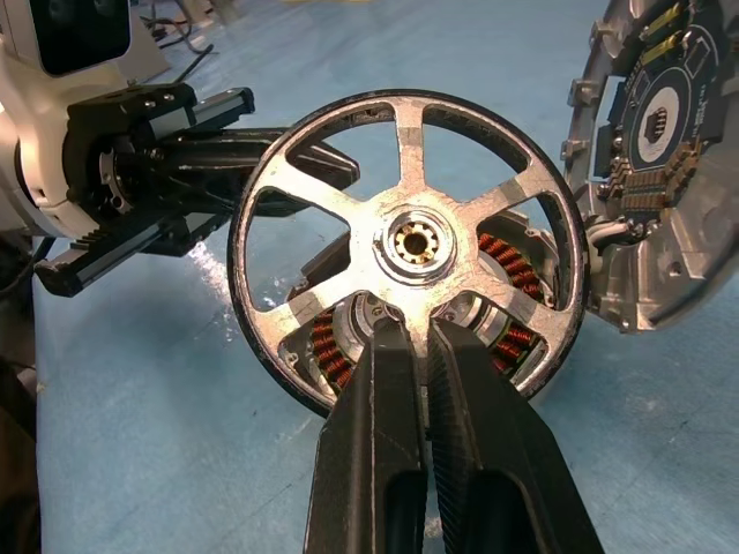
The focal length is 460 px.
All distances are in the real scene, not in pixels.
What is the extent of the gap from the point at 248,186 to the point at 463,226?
0.048 m

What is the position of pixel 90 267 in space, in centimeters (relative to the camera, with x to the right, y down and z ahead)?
(-8.9, -0.4, 14.6)

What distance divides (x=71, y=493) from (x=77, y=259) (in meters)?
0.102

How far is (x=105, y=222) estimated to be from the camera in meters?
0.171

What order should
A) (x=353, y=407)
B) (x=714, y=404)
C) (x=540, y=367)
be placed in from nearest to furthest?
(x=353, y=407) → (x=540, y=367) → (x=714, y=404)

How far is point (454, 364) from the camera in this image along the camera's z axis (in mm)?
77

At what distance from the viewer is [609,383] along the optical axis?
0.144 metres

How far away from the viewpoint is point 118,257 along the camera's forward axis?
0.505 ft

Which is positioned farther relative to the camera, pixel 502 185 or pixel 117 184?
pixel 117 184

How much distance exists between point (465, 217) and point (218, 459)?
5.13 inches

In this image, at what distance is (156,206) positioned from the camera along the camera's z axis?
167 mm

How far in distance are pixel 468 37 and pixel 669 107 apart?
1.116ft

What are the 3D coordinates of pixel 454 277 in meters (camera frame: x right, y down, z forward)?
(0.020, 0.000, 0.098)

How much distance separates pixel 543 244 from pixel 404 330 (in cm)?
7.9

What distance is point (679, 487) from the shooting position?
0.119m

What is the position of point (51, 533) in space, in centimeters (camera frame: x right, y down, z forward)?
(-11.8, 9.6, 16.8)

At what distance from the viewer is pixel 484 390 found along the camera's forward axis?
0.071 meters

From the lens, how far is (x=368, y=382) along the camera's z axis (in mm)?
73

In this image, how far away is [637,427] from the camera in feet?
0.434

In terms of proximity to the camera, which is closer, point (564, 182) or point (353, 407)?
point (353, 407)

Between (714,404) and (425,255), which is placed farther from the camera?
(714,404)

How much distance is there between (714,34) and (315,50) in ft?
1.571

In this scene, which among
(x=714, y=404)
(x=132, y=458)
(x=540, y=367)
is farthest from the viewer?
(x=132, y=458)
